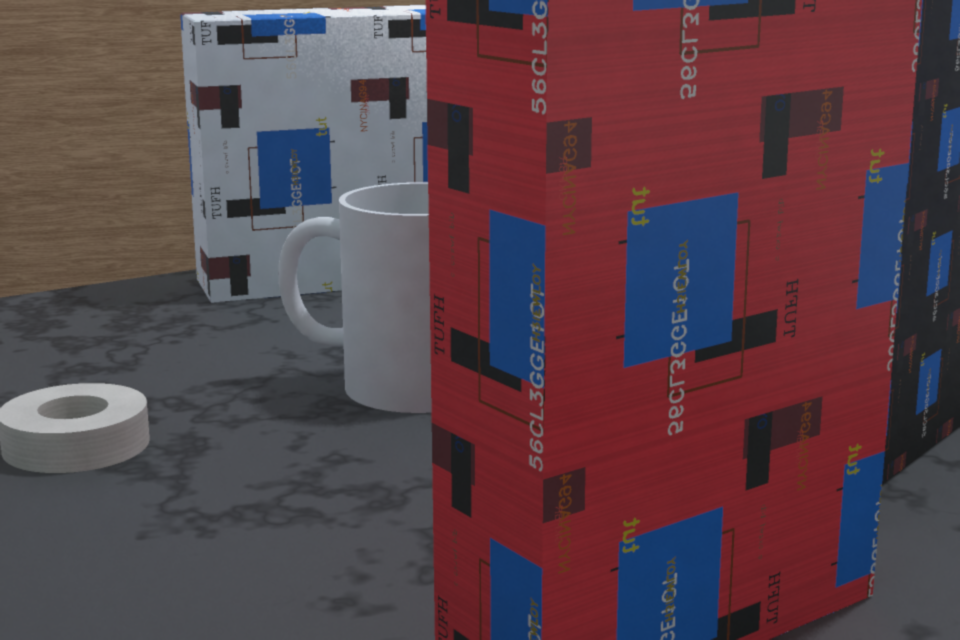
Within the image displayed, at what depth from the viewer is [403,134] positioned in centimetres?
91.1

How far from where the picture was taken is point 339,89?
2.918 feet

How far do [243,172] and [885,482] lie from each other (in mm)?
444

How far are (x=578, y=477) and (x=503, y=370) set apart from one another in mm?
38

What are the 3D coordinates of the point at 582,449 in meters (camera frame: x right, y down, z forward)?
(0.030, 0.038, 0.421)

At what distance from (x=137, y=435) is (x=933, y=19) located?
1.278 ft

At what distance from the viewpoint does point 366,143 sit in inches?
35.61

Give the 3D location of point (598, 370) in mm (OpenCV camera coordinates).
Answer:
(34, 15, 417)

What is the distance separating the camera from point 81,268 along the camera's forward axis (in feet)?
11.713

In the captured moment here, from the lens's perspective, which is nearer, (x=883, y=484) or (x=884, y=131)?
(x=884, y=131)

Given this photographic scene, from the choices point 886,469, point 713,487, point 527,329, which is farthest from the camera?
point 886,469

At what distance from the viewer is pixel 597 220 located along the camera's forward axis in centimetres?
40.3

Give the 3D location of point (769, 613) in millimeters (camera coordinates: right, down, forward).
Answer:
(99, 100, 491)

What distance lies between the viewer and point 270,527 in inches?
23.03

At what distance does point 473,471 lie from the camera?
0.444 m

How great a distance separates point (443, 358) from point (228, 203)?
18.52 inches

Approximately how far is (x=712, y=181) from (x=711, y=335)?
0.159 feet

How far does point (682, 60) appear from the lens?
1.339 ft

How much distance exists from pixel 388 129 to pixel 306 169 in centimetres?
5.8

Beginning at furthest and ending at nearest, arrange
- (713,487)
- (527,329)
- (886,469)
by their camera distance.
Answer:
(886,469), (713,487), (527,329)

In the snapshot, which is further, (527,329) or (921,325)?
(921,325)

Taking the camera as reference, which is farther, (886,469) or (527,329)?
(886,469)

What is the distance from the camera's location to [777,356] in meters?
0.463
